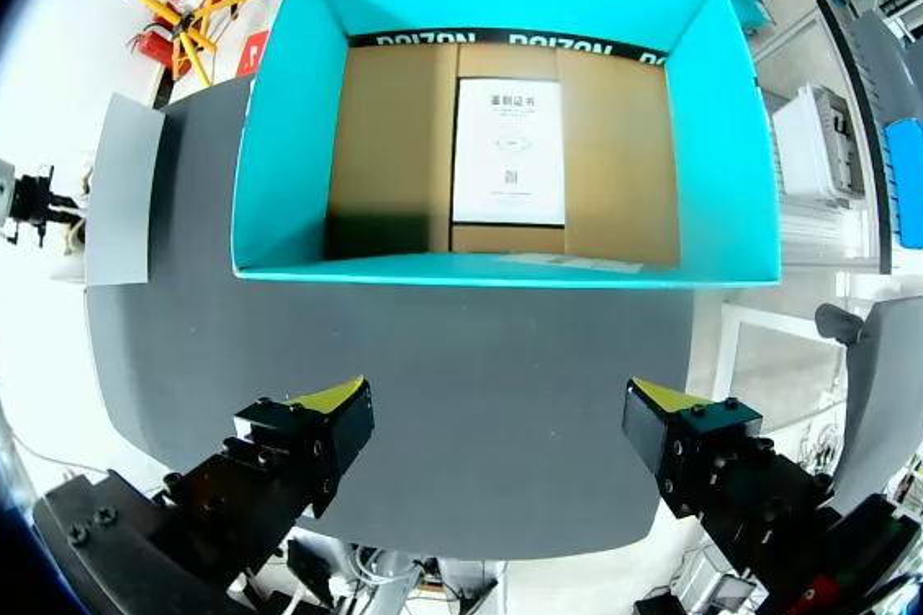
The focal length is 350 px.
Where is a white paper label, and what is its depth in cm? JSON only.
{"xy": [508, 148], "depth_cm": 34.8}
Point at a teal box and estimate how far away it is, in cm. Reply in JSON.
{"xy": [287, 156], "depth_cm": 25.2}
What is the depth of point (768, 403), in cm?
49.1
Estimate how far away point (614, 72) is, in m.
0.343
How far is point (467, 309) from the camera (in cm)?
35.0
